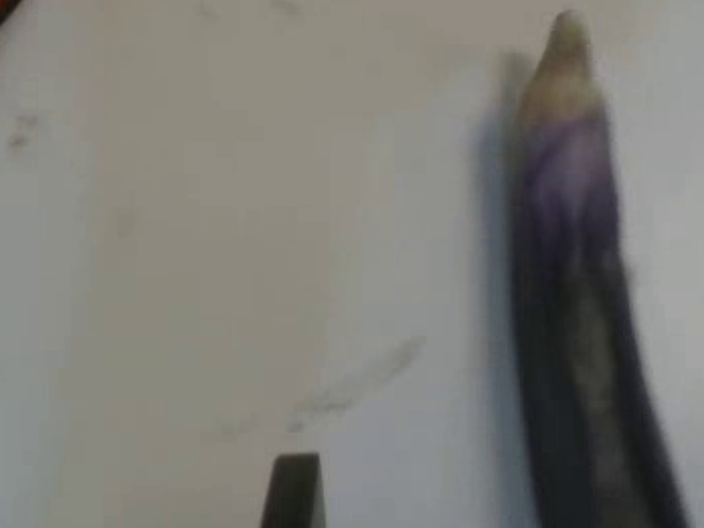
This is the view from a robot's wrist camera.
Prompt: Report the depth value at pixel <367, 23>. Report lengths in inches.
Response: ~15.7 inches.

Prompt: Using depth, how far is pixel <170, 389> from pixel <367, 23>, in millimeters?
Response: ~134 millimeters.

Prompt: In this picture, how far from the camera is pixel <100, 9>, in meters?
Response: ~0.393 meters.

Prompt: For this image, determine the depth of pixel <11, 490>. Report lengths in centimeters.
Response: ~36.9 centimeters.

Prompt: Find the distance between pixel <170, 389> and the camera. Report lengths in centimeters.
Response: ~37.7 centimeters.

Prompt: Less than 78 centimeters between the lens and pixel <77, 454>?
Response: Yes.

